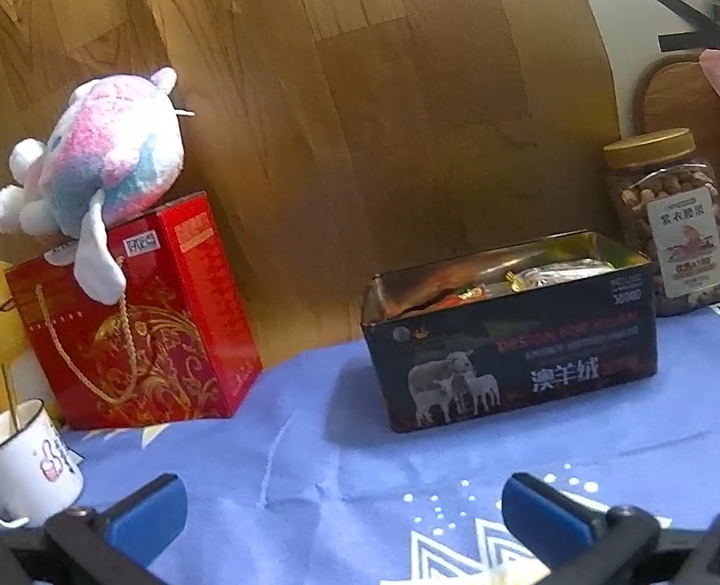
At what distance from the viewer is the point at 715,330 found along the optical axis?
327mm

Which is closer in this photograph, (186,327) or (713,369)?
(713,369)

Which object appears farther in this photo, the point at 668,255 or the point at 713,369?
the point at 668,255

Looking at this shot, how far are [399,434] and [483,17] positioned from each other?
368 mm

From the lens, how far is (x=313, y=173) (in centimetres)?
48.1

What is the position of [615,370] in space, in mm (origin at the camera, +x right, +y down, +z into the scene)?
(177, 49, 313)

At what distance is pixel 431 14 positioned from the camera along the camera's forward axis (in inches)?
16.04

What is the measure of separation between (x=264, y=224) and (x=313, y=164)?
8.1cm

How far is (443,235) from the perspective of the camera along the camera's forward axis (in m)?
0.493

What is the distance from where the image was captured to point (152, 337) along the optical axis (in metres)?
0.416

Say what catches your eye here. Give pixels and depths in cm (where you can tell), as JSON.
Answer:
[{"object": "white enamel mug", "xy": [26, 464], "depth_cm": 31.6}, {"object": "pastel plush toy", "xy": [101, 166], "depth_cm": 34.9}, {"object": "clear nut jar", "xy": [669, 221]}, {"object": "red gift box", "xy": [149, 322], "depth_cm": 41.2}, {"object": "dark open tin box", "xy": [513, 357], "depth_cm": 31.6}]

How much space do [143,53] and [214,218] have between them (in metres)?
0.200

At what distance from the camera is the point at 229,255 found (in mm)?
518

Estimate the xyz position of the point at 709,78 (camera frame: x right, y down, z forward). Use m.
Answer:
(0.352, -0.232, 0.387)

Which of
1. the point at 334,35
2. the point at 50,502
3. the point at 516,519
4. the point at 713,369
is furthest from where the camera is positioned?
the point at 334,35

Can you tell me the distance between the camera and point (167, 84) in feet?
1.376

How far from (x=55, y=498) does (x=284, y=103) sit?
16.11 inches

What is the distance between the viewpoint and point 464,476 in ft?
0.895
